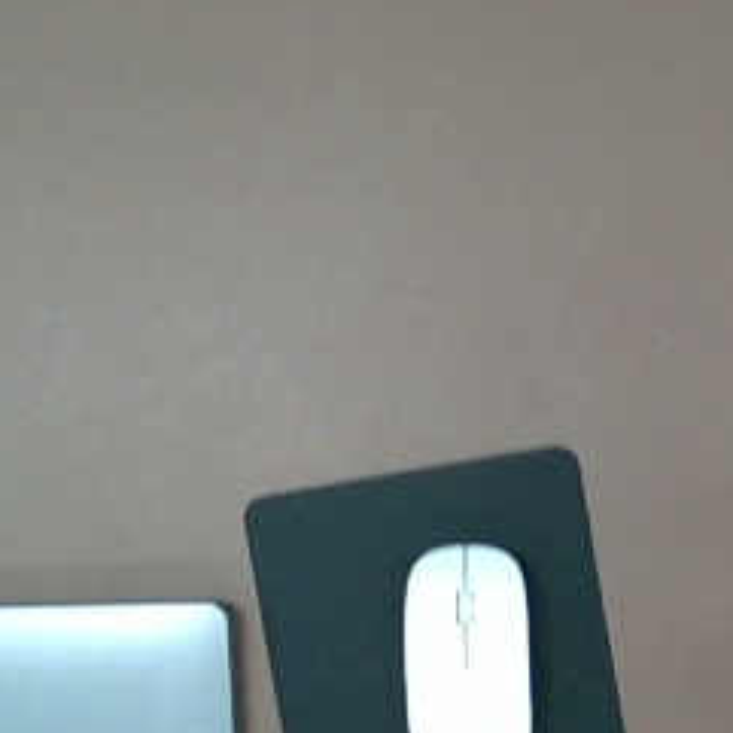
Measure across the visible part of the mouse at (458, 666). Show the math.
Actual span ≈ 5.8 cm
Edges: (406, 666), (530, 666)
Span in pixels = 530 - 406 = 124 px
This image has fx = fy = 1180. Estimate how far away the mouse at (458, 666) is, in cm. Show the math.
Distance = focal length · actual span / span in pixels = 1180 · 5.8 / 124 = 55.2 cm
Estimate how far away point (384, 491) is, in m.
0.566
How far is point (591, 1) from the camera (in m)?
0.554
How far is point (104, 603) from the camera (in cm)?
57.5
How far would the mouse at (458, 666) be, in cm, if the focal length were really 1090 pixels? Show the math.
Distance = focal length · actual span / span in pixels = 1090 · 5.8 / 124 = 51.0 cm
